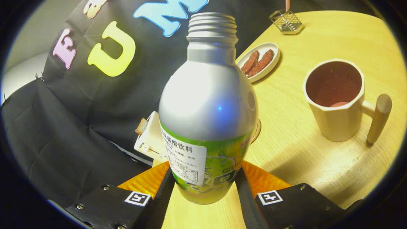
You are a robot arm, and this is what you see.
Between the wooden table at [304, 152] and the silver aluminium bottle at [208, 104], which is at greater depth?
wooden table
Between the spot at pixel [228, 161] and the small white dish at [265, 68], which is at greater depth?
small white dish at [265, 68]
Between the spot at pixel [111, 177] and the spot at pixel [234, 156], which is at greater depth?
spot at pixel [111, 177]
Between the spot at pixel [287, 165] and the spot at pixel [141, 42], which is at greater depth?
spot at pixel [141, 42]
